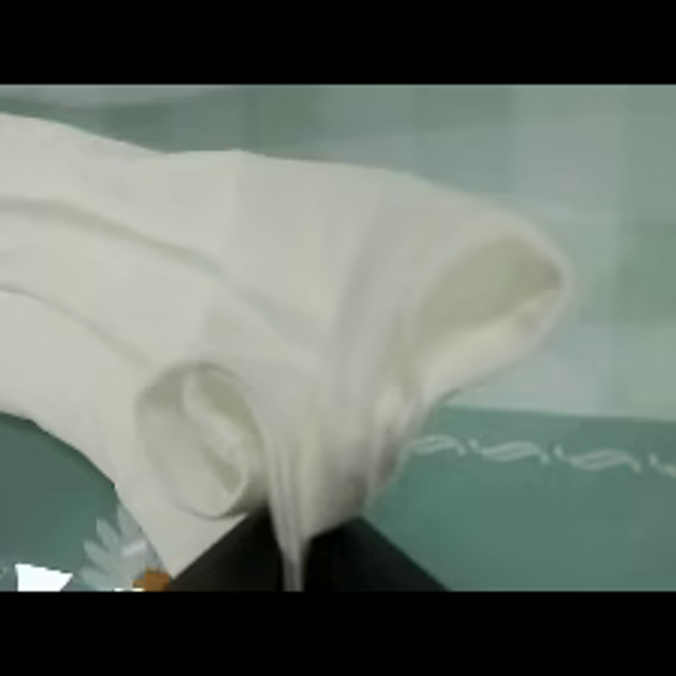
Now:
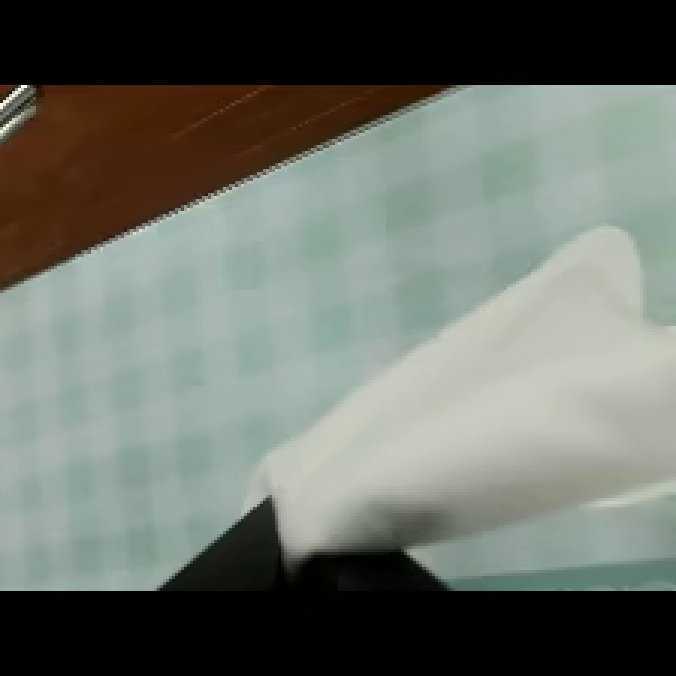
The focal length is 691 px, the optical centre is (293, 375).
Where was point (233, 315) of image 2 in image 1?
out of view
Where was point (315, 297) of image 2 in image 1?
out of view
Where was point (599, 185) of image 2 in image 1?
out of view
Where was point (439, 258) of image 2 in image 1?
out of view
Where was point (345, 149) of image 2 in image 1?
out of view
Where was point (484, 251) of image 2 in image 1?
out of view
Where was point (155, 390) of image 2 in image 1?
out of view
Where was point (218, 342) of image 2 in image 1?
out of view
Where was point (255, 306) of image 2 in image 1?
out of view
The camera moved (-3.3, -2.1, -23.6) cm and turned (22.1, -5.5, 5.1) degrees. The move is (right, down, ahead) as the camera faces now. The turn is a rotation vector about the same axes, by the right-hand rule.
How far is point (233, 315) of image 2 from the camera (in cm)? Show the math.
Same point in image 1: out of view, so can't triangulate
Depth by eye ~ 64.2 cm
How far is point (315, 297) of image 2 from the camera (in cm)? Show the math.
Same point in image 1: out of view, so can't triangulate
Depth by eye ~ 59.6 cm
